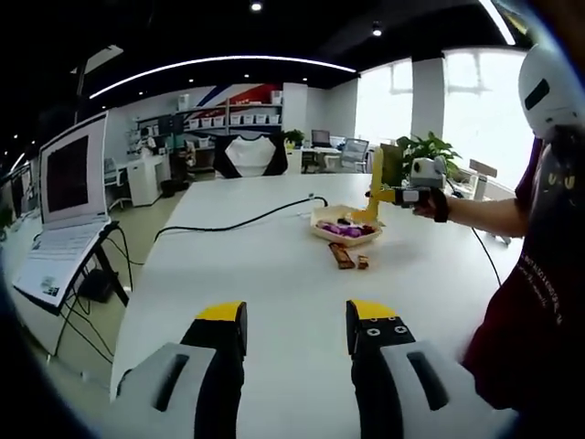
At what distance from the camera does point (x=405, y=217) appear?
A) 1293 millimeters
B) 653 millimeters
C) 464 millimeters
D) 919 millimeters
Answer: B
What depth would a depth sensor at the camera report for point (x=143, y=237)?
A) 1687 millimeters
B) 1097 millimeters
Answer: A
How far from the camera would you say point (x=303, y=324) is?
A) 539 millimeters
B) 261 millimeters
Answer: B
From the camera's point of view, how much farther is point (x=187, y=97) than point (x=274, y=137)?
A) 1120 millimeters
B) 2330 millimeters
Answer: B
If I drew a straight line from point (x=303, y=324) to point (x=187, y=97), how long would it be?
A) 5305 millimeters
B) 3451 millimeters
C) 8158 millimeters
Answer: A
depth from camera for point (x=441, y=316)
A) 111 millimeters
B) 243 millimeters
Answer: B
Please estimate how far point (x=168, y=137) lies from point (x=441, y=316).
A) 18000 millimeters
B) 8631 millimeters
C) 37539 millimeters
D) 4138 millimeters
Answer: D
